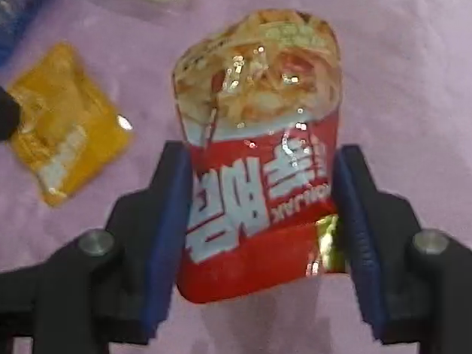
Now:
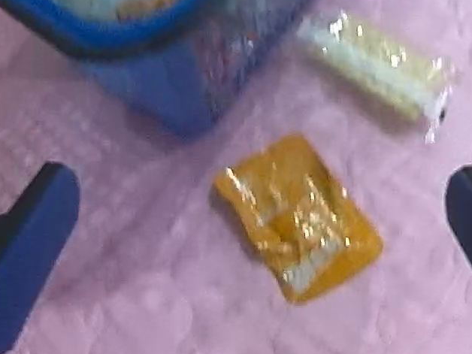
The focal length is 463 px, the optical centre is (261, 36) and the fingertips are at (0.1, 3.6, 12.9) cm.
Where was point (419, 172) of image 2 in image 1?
[171, 48]
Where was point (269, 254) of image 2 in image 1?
[30, 158]
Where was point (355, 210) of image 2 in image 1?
[106, 102]
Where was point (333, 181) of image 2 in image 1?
[86, 78]
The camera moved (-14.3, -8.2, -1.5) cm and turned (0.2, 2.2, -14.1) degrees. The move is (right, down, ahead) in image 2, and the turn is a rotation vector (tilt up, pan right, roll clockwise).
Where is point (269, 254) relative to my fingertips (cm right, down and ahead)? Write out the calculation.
Same point in image 1: (30, 158)
Lens distortion: too large to triangulate
Depth by eye: about 21.5 cm
Right of the camera: about 0.4 cm
Down from the camera: about 11.0 cm
From the fingertips = (right, down, depth) - fingertips = (0.4, 11.0, 21.5) - (0.1, 3.6, 12.9) = (0.3, 7.4, 8.6) cm
If I closed now, would that point be between the fingertips? no
